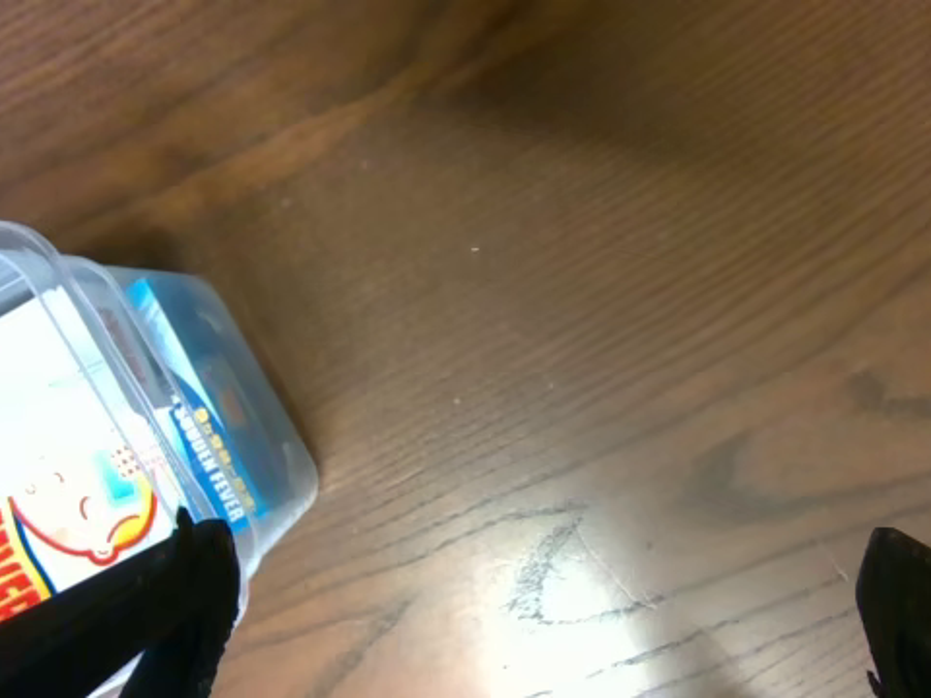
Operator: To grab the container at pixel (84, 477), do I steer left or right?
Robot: left
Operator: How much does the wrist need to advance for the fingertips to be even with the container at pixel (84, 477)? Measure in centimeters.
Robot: 11.7cm
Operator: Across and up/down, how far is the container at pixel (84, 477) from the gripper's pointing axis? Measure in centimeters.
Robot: left 17.2cm, down 6.9cm
